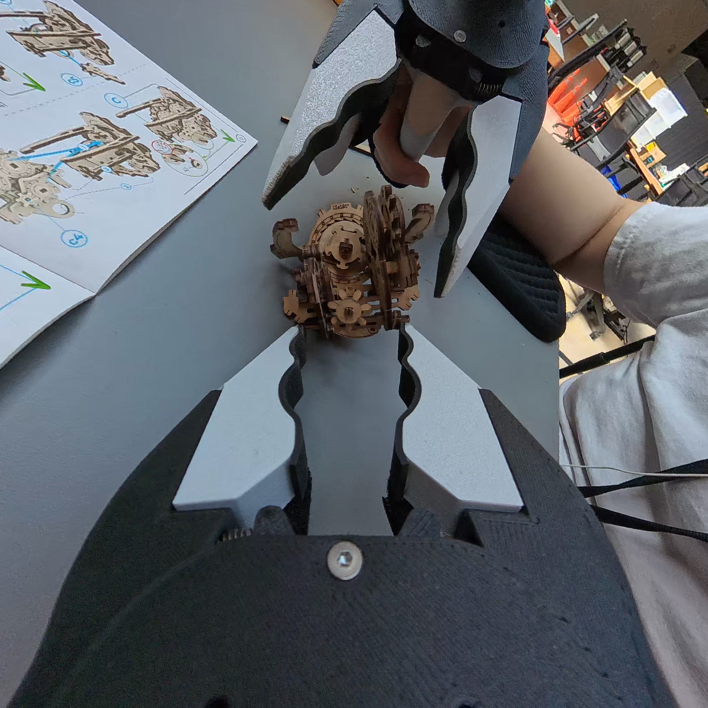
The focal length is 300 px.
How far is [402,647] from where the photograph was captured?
41mm

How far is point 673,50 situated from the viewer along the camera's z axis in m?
4.395

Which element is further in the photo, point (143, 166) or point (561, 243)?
point (561, 243)

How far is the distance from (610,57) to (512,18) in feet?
22.394

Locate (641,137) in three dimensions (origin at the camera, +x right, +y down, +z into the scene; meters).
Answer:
(3.338, -2.515, 3.454)

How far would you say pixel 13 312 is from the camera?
0.329 feet

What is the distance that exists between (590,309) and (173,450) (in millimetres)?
3531

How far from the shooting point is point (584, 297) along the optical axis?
8.737ft

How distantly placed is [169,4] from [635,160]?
4676 millimetres

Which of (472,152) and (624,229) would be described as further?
(624,229)

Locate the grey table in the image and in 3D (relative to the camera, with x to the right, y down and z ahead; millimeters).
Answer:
(172, 383), at (-76, 12, 124)

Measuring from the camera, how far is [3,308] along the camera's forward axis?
0.326 feet

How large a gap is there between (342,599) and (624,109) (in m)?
4.301

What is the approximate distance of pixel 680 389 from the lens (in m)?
0.234

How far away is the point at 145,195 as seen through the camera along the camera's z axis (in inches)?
5.78

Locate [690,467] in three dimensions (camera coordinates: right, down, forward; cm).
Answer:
(22.8, 7.7, 20.1)

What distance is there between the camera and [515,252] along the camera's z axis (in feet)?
1.080

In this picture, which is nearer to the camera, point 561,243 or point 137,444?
point 137,444

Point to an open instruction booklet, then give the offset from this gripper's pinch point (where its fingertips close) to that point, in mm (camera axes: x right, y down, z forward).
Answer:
(96, 153), offset (-123, -81, -11)
